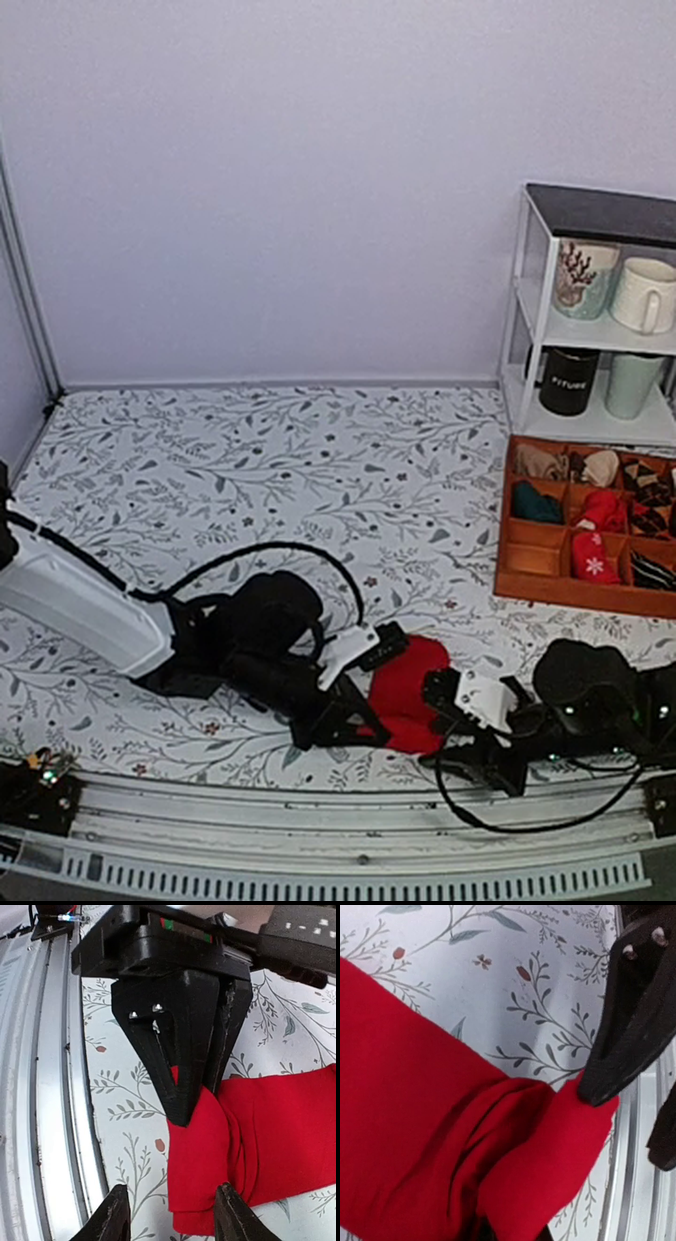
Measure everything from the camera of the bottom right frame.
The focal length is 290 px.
Q: to reach the socks at (397, 1139) the gripper should move how much each direction in its frame
A: Left 3.9 centimetres, up 3.1 centimetres, forward 1.1 centimetres.
Q: Estimate the distance from the fingertips to the metal rail at (634, 1223).
A: ~8.7 centimetres.
